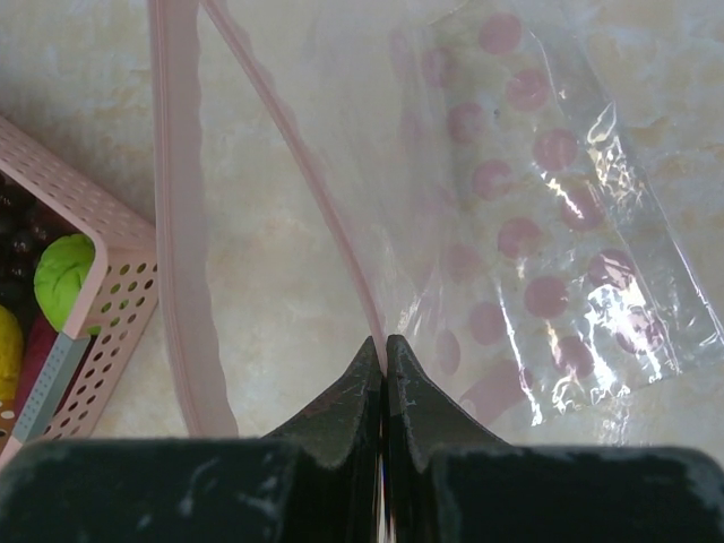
Prompt: Is point (x=577, y=328) more distant from the camera than 5 inches?
(A) No (B) Yes
Response: B

Prompt: Is point (x=58, y=276) more distant from the camera than 8 inches?
(A) Yes (B) No
Response: A

Prompt: Is point (x=230, y=346) more distant from the camera than 30 inches?
(A) Yes (B) No
Response: B

Prompt: Is point (x=32, y=35) more distant from the camera than 36 inches?
(A) No (B) Yes
Response: A

Prompt: Is point (x=627, y=384) more distant from the camera than 20 inches?
(A) Yes (B) No
Response: B

Prompt: Is point (x=46, y=284) more distant from the camera than 6 inches?
(A) Yes (B) No
Response: A

Prompt: Give the depth of point (x=425, y=436) relative to the camera.
(A) 1.4 inches (B) 2.9 inches
Response: B

